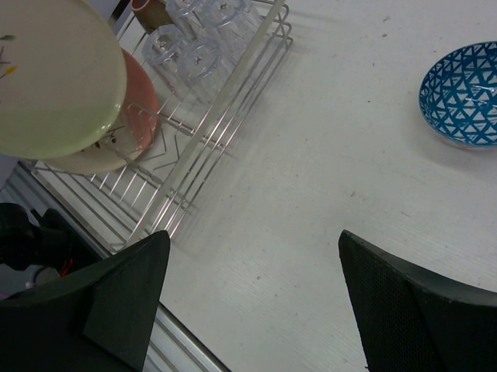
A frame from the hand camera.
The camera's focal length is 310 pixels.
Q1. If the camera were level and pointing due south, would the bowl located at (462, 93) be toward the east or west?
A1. West.

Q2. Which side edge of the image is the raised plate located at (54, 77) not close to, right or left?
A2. Right.

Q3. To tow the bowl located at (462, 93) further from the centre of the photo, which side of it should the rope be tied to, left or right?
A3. Right.

